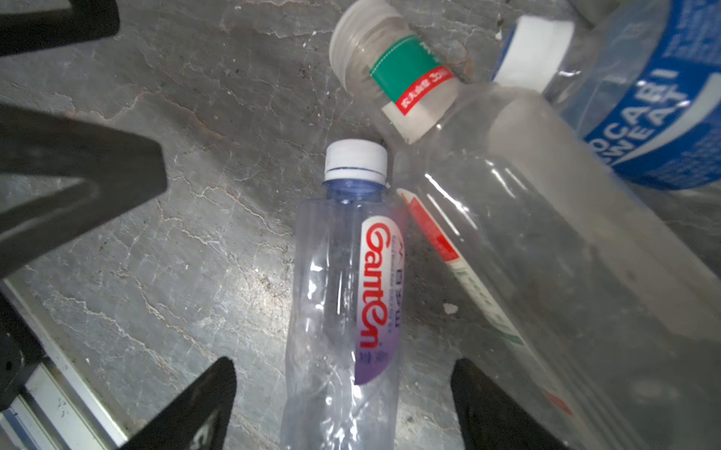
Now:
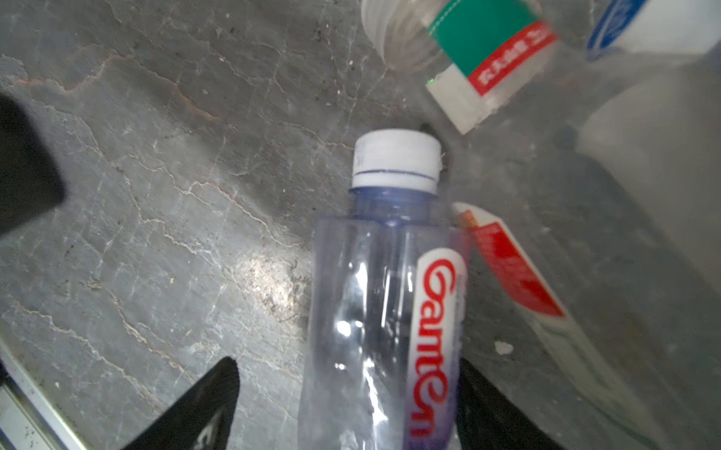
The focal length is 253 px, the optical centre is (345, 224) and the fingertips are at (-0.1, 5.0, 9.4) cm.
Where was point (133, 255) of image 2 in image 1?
[155, 247]
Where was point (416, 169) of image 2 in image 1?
[366, 166]
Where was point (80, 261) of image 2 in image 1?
[111, 255]
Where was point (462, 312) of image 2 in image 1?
[399, 263]
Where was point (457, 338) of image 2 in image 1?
[394, 281]
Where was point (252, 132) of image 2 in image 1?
[252, 147]
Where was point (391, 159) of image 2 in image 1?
[348, 159]
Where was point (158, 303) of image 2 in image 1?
[175, 286]
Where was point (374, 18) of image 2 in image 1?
[337, 62]
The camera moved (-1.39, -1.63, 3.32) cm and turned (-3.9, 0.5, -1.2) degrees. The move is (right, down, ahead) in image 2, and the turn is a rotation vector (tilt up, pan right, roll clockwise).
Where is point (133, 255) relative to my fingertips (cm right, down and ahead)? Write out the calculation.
Same point in image 1: (155, 247)
Lens distortion: small
Without the rotation = (155, 247) rotated by (3.9, -0.5, 1.2) degrees = (152, 226)
Disparity in y = 226 − 255 = -29 px
Pixels from centre = 226 − 224 = 2 px
Depth = (focal length × move down − pixels from centre × move ahead) / disparity = (253 × (-1.63) − 2 × 3.32) / (-29) = (-412.39 − 6.64) / (-29) = -419.03 / (-29) = 14.4 cm
Right of the camera ≈ -12.1 cm
Down from the camera ≈ 1.6 cm
From the fingertips = (right, down, depth) − fingertips = (-12.1, 1.6, 14.4) − (-0.1, 5.0, 9.4) = (-12.0, -3.4, 5.0) cm
Is that point where the fingertips would close? no
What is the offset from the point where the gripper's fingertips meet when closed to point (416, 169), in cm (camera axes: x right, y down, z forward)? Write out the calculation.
Same point in image 1: (366, 166)
Lens distortion: small
Without the rotation = (366, 166) rotated by (3.9, -0.5, 1.2) degrees = (366, 148)
Disparity in x = 366 − 416 = -50 px
Pixels from centre = 366 − 345 = 21 px
Depth = (focal length × move right − pixels from centre × move ahead) / disparity = (253 × (-1.39) − 21 × 3.32) / (-50) = (-351.67 − 69.72) / (-50) = -421.39 / (-50) = 8.4 cm
Right of the camera = (x − centre x) × depth / focal length = (416 − 345) × 8.4 / 253 = 2.4 cm
Down from the camera = (y − centre y) × depth / focal length = (169 − 224) × 8.4 / 253 = -1.8 cm
From the fingertips = (right, down, depth) − fingertips = (2.4, -1.8, 8.4) − (-0.1, 5.0, 9.4) = (2.5, -6.8, -1.0) cm
Is that point where the fingertips would close? no
